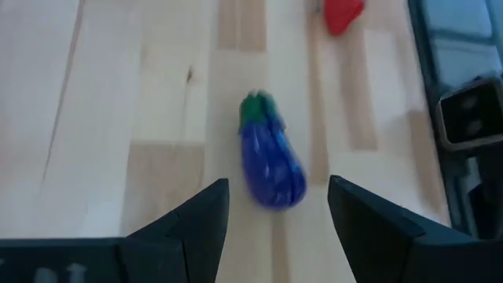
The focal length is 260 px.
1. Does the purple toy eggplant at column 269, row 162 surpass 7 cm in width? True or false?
False
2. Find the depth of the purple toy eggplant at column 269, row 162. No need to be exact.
Around 14 cm
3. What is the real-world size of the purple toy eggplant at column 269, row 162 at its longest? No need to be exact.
Around 7 cm
